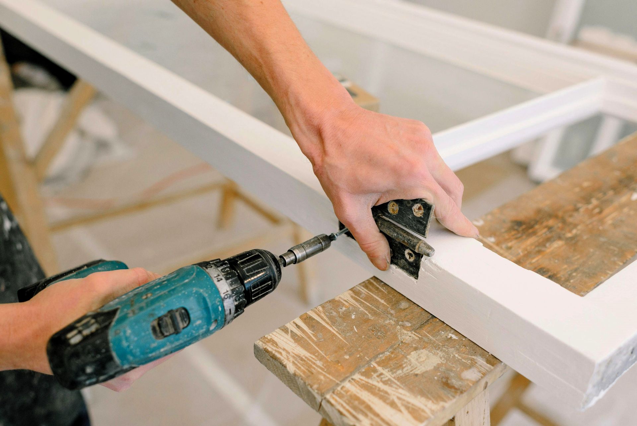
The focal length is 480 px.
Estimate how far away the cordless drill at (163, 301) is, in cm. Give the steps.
Endpoints: (47, 346), (347, 228)
Physical size ≈ 32.4 cm
Size in pixels = √((347 − 47)² + (346 − 228)²) = 322 px
Distance = focal length × physical size ÷ size in pixels = 480 × 32.4 ÷ 322 = 48.3 cm
